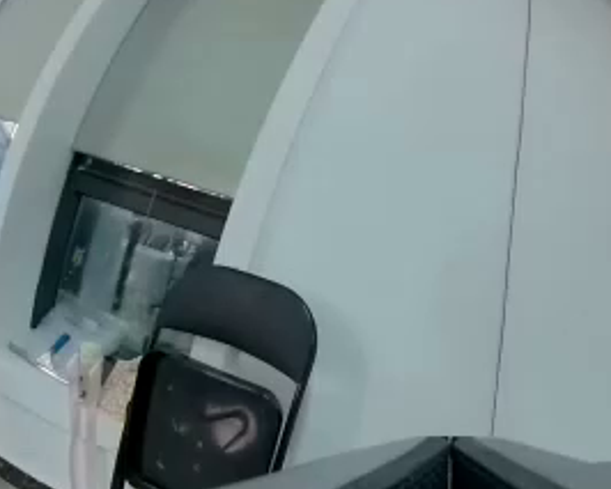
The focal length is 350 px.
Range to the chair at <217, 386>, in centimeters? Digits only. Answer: 88.3
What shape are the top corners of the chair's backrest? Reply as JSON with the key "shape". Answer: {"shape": "rounded"}
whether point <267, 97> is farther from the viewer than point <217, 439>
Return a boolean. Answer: True
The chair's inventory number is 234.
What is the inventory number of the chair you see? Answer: It's 234.
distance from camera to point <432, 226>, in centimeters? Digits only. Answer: 98.0
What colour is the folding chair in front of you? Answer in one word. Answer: Black
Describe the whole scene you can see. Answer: A chair stands against a plain, pale wall, near a window with a blind partly lowered over it. Some small items sit on the ledge by the window, and part of a gripper shows at the bottom edge. The view is tilted and distorted by the lens.
